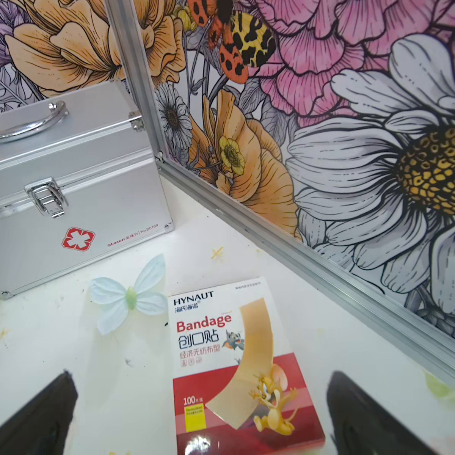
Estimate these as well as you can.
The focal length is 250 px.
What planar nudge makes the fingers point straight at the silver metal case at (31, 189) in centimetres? 18.2 centimeters left, then 1.0 centimeters up
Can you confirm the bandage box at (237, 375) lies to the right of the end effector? yes
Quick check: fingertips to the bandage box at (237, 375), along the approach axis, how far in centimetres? about 7.7 centimeters
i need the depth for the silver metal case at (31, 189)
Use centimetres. about 27.1 centimeters
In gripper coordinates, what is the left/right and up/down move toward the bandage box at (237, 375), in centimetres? 2.9 centimeters right, then 9.8 centimeters down
